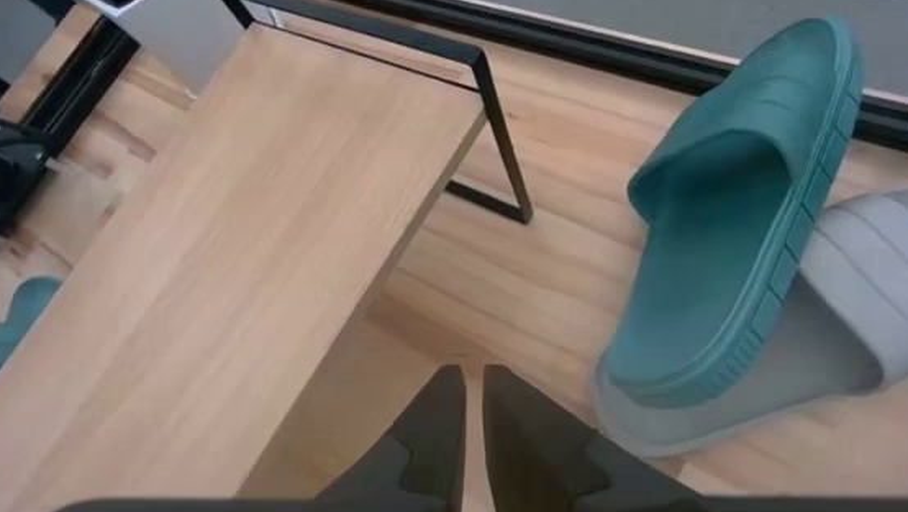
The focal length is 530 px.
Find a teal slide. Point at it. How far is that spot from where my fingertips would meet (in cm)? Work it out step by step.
Where the fingertips would meet: at (480, 380), depth ≈ 10.9 cm
Teal slide: at (730, 186), depth ≈ 30.9 cm
Forward = object depth - fingertip depth = 30.9 - 10.9 = 20.0 cm
Right of the fingertips ≈ 16.6 cm
Down from the fingertips ≈ -7.9 cm
Straight-line distance = √(forward² + right² + down²) = √(20.0² + 16.6² + (-7.9)²) = 27.2 cm
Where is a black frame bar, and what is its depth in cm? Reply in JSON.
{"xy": [430, 43], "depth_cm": 26.2}
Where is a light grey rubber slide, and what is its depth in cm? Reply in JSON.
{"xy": [867, 320], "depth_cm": 25.8}
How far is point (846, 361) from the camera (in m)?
0.275
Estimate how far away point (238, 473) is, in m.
0.258
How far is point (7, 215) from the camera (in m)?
0.607
